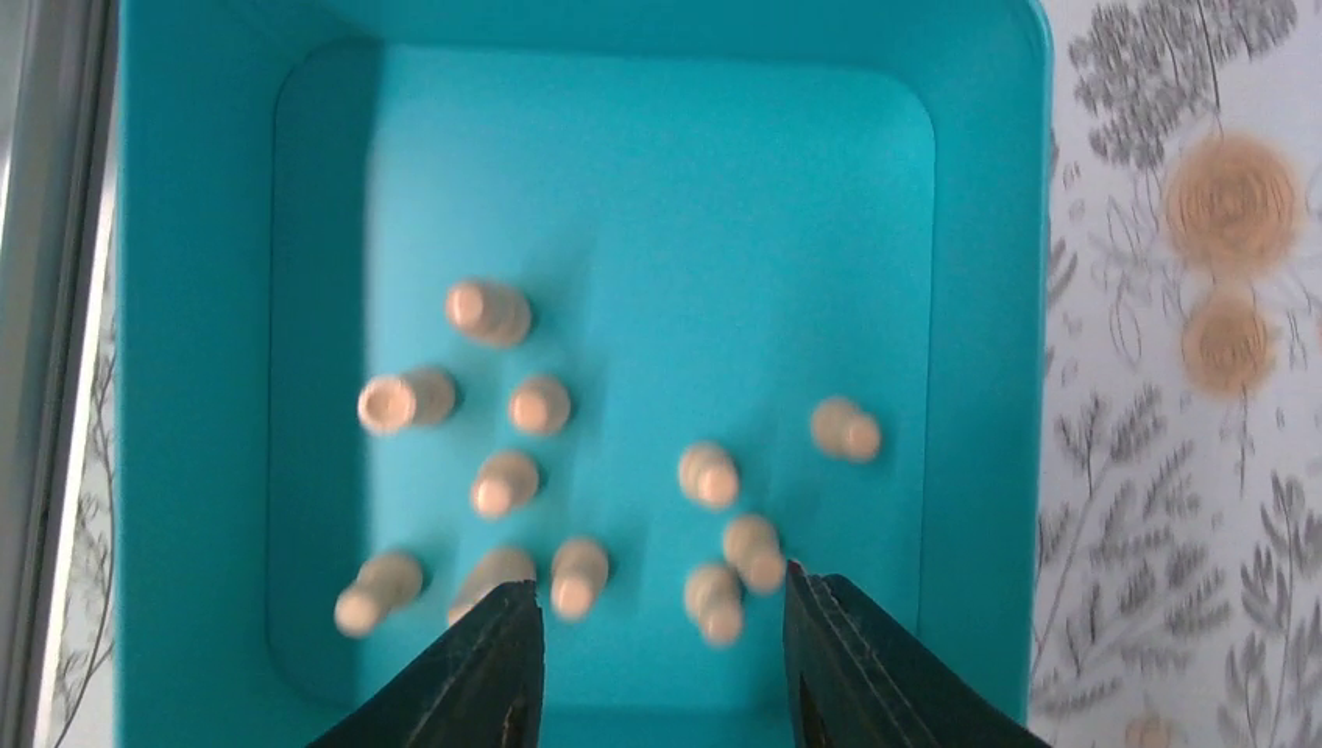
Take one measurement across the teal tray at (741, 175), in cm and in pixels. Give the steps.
Actual size ≈ 18.3 cm
Edges: (122, 374), (1040, 374)
Size in pixels = 1040 - 122 = 918 px
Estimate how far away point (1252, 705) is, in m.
0.20
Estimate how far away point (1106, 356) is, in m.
0.20
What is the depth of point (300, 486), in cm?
18.4
